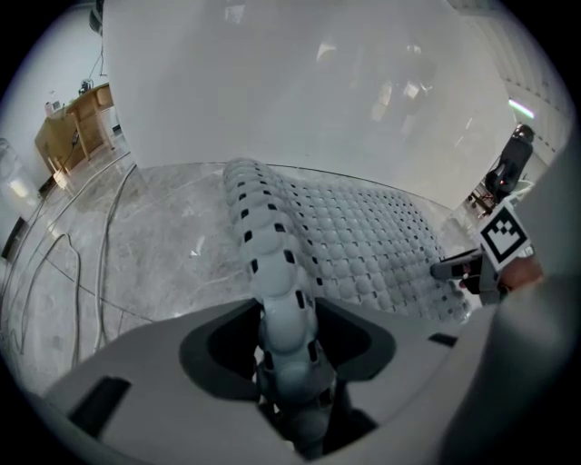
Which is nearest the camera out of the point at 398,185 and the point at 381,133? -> The point at 381,133
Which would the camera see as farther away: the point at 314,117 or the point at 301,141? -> The point at 301,141
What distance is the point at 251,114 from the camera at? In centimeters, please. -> 23.2 cm
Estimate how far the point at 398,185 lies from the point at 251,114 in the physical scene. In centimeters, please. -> 47.5 cm
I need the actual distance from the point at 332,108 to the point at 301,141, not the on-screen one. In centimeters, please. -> 10.0 cm
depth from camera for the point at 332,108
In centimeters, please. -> 22.4 cm
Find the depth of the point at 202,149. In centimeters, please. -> 27.5 cm
